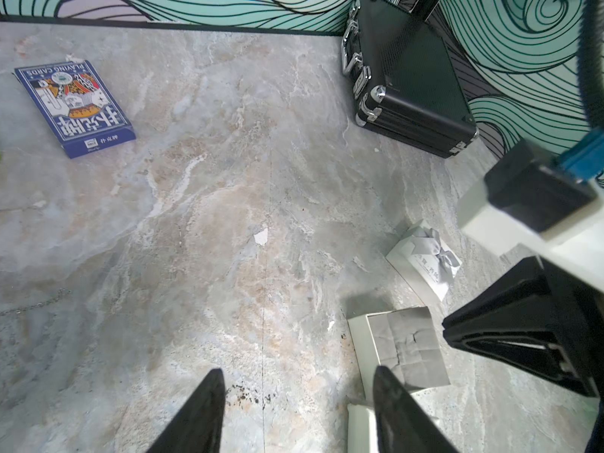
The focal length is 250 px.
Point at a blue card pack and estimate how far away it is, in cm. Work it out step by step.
Location: (88, 121)
Edge pixels: (50, 64), (105, 148)
Size in the image = √((105 − 50)² + (148 − 64)²) = 100 px
True size ≈ 9.4 cm
Distance from the camera = focal length × true size ÷ size in the image = 250 × 9.4 ÷ 100 = 23.5 cm
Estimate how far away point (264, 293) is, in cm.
25.1
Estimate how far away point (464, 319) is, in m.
0.20
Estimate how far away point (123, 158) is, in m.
0.26
